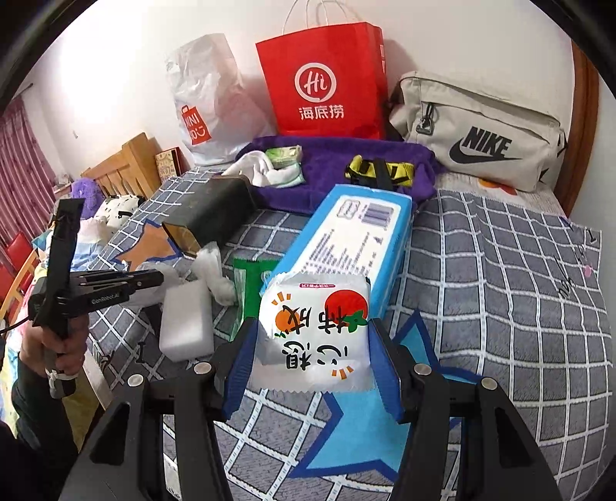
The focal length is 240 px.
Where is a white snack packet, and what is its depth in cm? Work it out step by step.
Pixel: (313, 317)
Edges: (258, 332), (367, 332)
Size in the image = 367 − 258 = 109 px
Real size ≈ 5.2 cm
Depth = focal length × real size / size in the image = 240 × 5.2 / 109 = 11.4 cm
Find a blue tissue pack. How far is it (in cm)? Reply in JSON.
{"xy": [358, 232], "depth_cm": 20.1}
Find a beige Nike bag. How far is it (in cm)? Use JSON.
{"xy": [484, 133], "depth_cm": 27.4}
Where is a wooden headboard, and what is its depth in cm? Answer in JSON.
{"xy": [129, 160], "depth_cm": 74.8}
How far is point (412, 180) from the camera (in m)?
0.319
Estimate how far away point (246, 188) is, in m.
0.319
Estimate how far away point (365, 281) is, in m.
0.123
